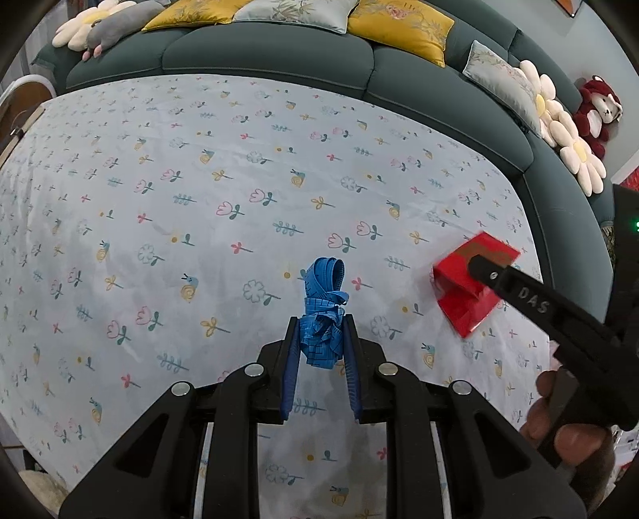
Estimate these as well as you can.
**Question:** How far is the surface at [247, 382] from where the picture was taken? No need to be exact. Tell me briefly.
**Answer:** 66 mm.

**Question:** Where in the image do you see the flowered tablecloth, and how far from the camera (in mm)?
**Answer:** [200, 180], 199 mm

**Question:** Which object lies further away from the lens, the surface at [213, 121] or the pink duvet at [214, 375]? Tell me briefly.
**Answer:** This image doesn't seem to have a pink duvet in it.

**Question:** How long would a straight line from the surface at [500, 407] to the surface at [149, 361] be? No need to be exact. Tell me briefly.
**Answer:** Around 314 mm, point to point.

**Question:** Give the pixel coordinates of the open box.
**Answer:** I don't see any open box in this image.

